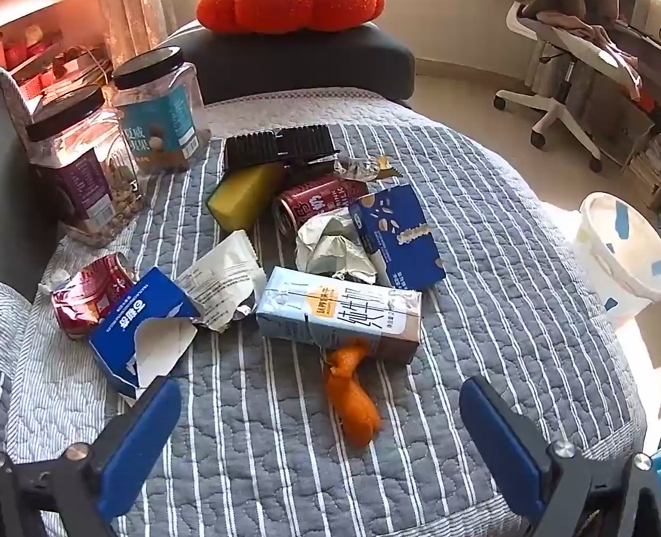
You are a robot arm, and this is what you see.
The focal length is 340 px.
Question: i need the depth for the point at (498,120)
Round it.
Answer: 52 inches

Question: What's the spatial distance between the point at (339,427) and the point at (555,223)? Round it.
Answer: 15 inches

Question: What's the depth to the point at (364,311)? Round it.
Answer: 10 inches

Question: Between the point at (364,311) and the point at (117,207), what's the distance? Round it.
Answer: 12 inches

Question: What's the camera's distance to the point at (465,122)? Round it.
Answer: 50 inches

